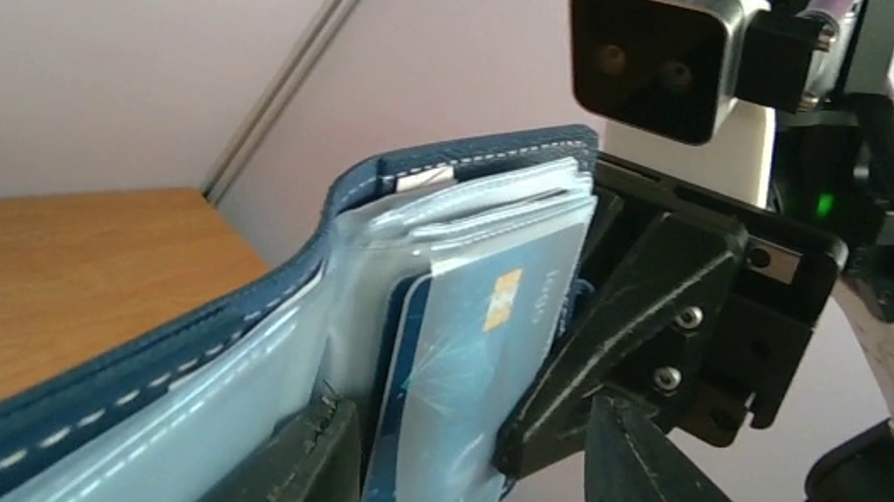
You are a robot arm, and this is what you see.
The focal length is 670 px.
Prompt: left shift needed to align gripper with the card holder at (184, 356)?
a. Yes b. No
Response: a

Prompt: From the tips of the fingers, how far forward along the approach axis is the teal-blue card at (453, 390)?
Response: 0.018 m.

